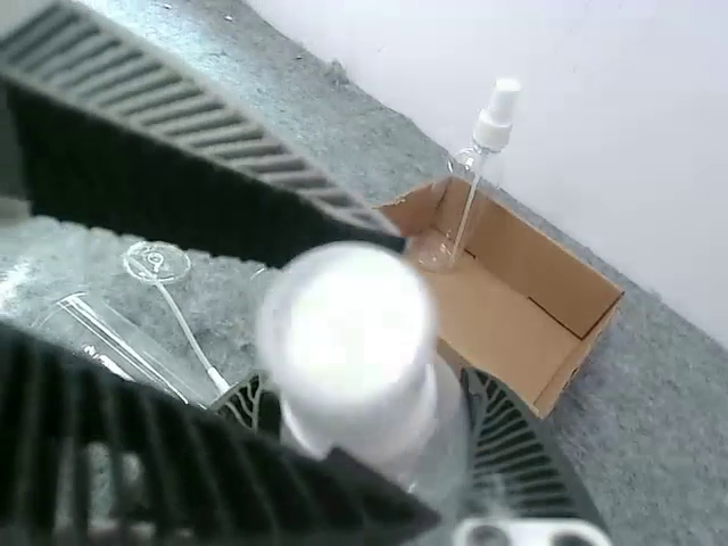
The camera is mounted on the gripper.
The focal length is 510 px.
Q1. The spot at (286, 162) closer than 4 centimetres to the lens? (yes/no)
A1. no

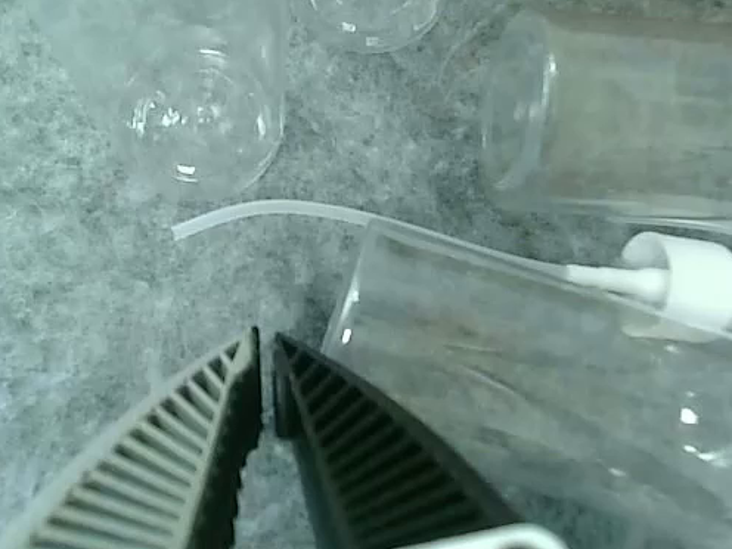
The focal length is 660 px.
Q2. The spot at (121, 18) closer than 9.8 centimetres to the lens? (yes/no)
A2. no

